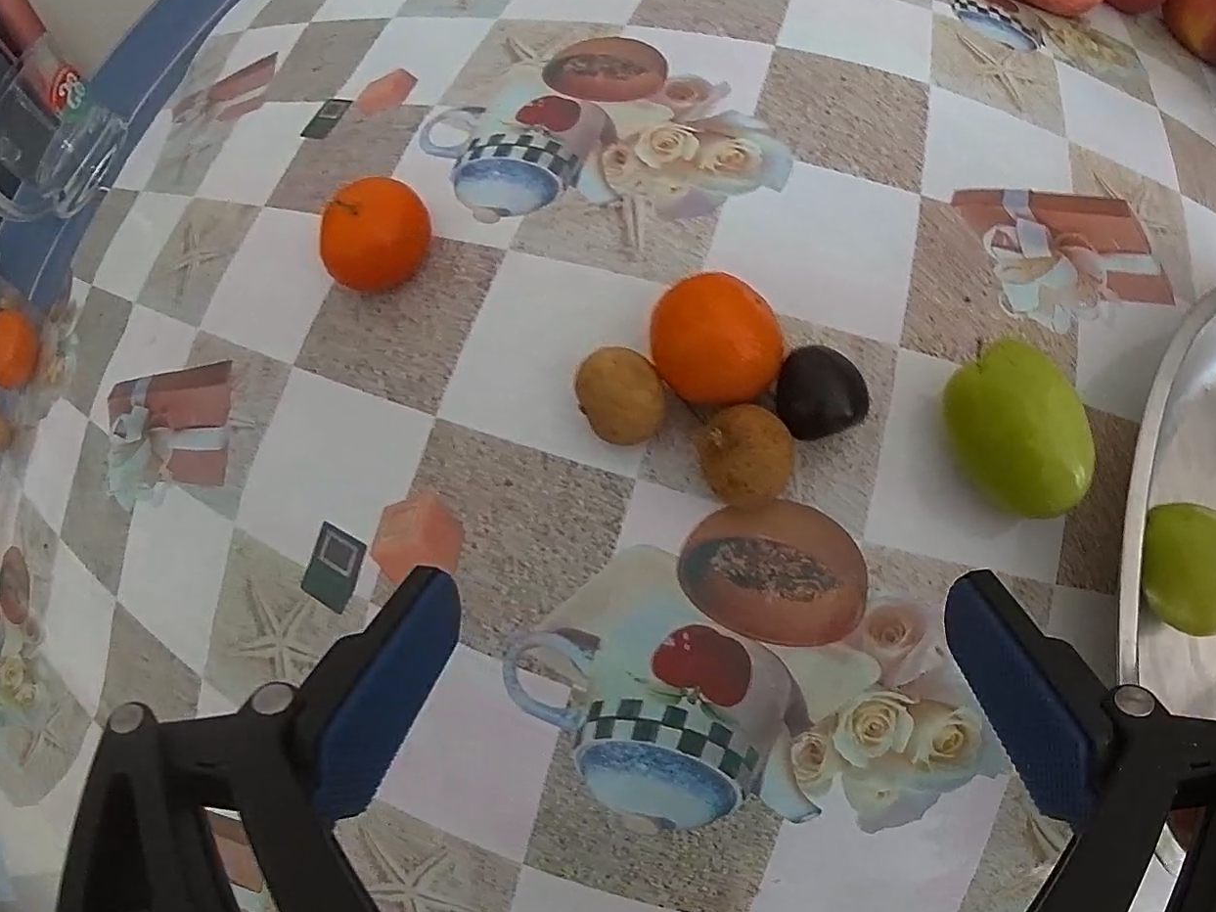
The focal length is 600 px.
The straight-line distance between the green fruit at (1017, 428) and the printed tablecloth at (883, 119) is 5.3 inches.
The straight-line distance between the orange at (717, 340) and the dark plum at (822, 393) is 1.2 inches.
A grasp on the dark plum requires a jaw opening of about 1.0 inches.
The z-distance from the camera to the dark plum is 6.0 inches.
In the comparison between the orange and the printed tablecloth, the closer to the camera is the orange.
